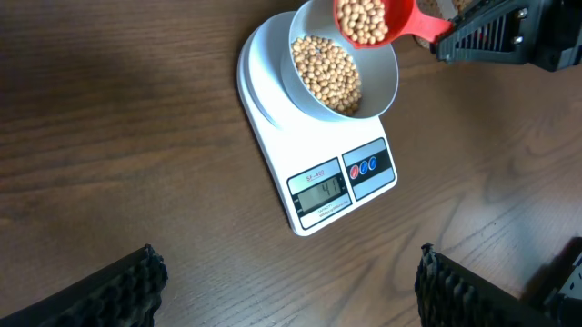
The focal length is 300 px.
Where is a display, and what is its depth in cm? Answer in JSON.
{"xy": [326, 190], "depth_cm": 31.2}
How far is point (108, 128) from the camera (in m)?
0.251
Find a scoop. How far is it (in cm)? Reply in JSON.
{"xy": [406, 21], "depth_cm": 23.7}
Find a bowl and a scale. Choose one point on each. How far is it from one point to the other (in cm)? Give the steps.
Bowl: at (314, 22), depth ≈ 29.4 cm
Scale: at (330, 163), depth ≈ 31.7 cm
Gap in the image plane ≈ 14.2 cm
Depth gap = 31.7 - 29.4 = 2.3 cm
Distance = √(gap in the image plane² + depth gap²) = √(14.2² + 2.3²) = 14.4 cm
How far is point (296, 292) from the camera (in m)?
0.298
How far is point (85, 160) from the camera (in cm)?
23.9
